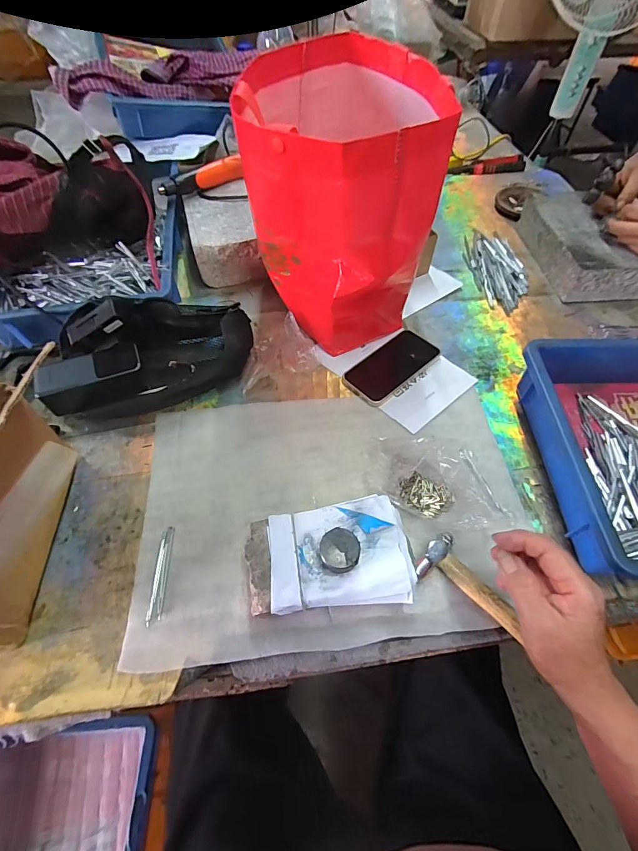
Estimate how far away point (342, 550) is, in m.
0.354
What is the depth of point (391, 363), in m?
0.555
